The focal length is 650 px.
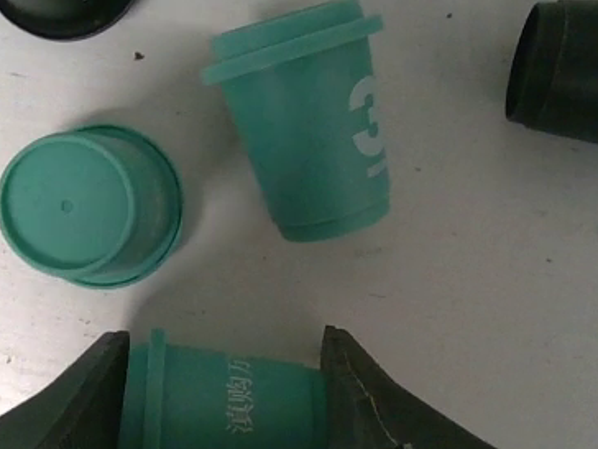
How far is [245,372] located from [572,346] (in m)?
0.08

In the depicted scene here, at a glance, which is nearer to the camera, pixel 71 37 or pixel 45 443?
pixel 45 443

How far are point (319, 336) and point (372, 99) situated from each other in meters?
0.06

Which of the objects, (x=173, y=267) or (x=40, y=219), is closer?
(x=40, y=219)

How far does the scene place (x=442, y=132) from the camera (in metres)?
0.15

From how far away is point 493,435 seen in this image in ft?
0.52

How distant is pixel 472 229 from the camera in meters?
0.15

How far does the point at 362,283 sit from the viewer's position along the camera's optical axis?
0.503ft

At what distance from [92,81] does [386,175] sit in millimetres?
70

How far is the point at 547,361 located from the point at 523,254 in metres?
0.03

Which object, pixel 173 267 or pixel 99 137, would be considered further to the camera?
pixel 173 267

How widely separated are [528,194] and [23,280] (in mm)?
119

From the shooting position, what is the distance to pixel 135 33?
0.15 meters

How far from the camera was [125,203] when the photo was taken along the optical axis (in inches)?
4.28

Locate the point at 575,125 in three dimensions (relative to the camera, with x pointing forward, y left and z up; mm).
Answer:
(135, -54, 19)

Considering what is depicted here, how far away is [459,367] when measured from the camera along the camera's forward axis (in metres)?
0.16

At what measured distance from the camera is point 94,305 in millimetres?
148

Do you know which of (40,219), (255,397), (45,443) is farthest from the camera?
(255,397)

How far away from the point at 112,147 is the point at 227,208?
43 mm

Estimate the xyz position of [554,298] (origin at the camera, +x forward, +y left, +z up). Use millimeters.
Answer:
(157, -59, -18)

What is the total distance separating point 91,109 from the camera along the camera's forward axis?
0.15 m

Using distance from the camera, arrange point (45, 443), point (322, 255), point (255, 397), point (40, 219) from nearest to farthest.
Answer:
point (45, 443) < point (40, 219) < point (255, 397) < point (322, 255)

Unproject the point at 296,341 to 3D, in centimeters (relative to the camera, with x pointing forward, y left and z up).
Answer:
(15.3, 0.1, -2.8)
